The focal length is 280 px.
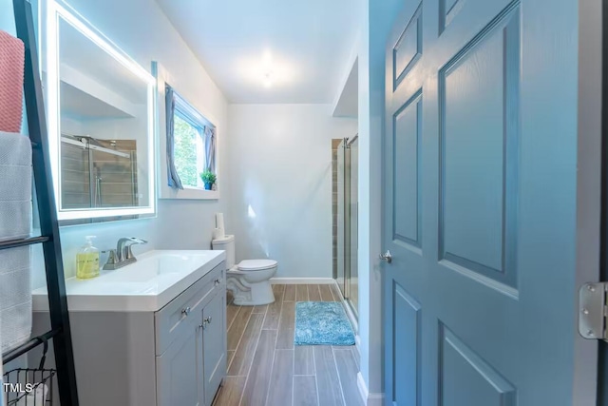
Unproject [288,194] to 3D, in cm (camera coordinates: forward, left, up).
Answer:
(380, 21, 12)

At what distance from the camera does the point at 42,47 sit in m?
1.10

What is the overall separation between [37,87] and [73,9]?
1.83ft

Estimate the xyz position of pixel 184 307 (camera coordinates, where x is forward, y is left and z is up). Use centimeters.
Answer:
(123, 52, -46)

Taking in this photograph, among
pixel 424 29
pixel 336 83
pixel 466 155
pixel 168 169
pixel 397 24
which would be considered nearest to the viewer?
pixel 466 155

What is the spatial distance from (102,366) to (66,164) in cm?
84

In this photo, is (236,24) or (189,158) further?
(189,158)

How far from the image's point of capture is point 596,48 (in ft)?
1.38

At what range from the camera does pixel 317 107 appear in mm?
3777

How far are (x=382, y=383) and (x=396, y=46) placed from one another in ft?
5.89

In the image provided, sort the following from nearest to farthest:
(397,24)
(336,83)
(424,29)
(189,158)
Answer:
(424,29), (397,24), (189,158), (336,83)

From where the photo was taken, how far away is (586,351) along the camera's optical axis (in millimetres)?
432

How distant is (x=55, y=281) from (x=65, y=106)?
2.47 ft

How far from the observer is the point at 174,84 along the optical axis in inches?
83.6

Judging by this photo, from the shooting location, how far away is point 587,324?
43 centimetres

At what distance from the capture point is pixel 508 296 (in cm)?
59

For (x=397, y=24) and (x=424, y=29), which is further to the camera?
(x=397, y=24)

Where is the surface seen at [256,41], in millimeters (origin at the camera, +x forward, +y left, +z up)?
(2303, 387, 1329)

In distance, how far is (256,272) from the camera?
3010 millimetres

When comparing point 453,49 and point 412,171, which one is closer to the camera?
point 453,49

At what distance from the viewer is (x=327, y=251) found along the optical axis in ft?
12.5

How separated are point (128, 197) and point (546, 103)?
183cm

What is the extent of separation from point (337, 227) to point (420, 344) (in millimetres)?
2702
